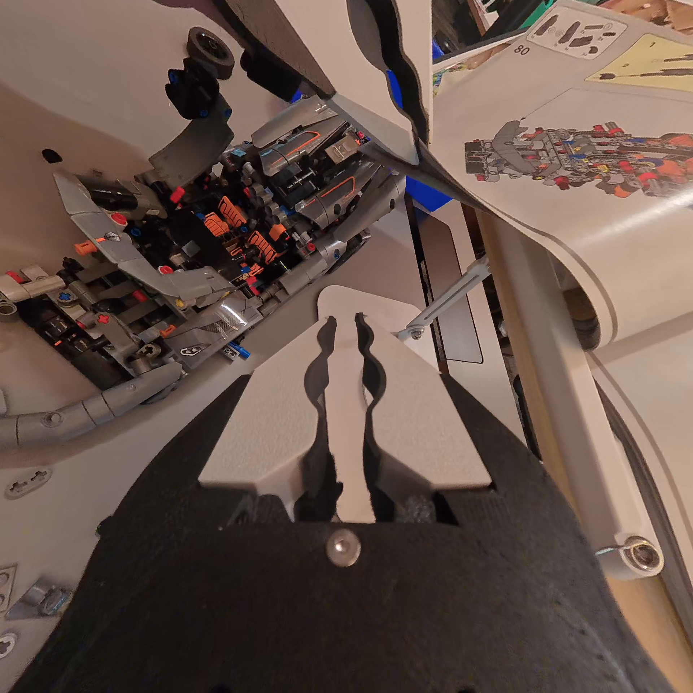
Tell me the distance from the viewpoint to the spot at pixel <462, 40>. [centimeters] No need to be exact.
242 cm.
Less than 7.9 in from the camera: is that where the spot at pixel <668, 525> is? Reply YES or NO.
YES.
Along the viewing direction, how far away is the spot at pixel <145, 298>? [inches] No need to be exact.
7 in.
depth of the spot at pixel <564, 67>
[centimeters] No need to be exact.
18 cm.
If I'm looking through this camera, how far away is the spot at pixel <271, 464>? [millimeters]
67 mm.
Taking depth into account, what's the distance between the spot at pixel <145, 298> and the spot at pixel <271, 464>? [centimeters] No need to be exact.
18 cm.
